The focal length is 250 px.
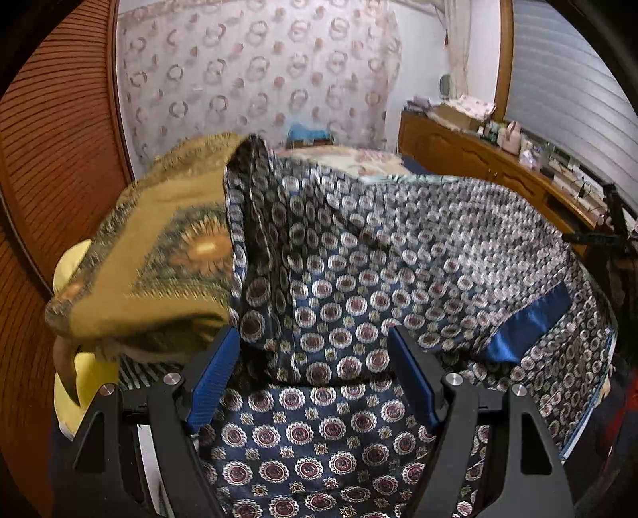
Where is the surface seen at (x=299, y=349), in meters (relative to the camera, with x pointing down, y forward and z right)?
(0.055, 0.159, -0.009)

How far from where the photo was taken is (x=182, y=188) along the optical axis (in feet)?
0.730

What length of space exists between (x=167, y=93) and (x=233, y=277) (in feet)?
6.625

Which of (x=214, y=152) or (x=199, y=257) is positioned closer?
(x=199, y=257)

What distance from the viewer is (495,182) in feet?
3.774

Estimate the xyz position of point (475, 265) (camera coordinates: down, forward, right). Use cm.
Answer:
(-0.3, 23.2, 18.0)

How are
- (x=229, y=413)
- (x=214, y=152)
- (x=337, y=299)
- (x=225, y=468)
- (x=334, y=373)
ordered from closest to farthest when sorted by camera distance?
(x=225, y=468) < (x=229, y=413) < (x=334, y=373) < (x=337, y=299) < (x=214, y=152)

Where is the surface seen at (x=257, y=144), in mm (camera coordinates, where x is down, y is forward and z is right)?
(-115, 208, -52)

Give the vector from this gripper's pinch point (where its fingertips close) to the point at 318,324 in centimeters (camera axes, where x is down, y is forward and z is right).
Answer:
(0.6, 4.4, 0.4)

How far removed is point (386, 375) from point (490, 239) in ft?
0.840

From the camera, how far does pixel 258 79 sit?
56.16 inches

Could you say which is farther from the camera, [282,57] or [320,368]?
[282,57]

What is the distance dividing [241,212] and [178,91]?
1.938 meters

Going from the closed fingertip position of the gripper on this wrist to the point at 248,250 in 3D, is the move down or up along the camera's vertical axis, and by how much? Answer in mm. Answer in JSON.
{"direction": "up", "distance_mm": 46}

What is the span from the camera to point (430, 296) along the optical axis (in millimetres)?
199

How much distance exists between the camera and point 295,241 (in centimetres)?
20.4

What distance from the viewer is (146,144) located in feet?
4.812

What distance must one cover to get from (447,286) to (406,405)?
0.122 metres

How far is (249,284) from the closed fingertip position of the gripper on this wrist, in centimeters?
4.7

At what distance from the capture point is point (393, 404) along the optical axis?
13.4cm

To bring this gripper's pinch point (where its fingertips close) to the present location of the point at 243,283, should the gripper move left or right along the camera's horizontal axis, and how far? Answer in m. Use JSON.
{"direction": "left", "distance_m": 0.042}

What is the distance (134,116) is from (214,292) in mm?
2130

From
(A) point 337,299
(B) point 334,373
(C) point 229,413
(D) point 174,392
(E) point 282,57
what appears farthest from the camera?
(E) point 282,57

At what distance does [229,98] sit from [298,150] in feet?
2.712

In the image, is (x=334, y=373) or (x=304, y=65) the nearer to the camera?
(x=334, y=373)

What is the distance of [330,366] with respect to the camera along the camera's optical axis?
0.499 ft

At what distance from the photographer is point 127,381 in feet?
0.424
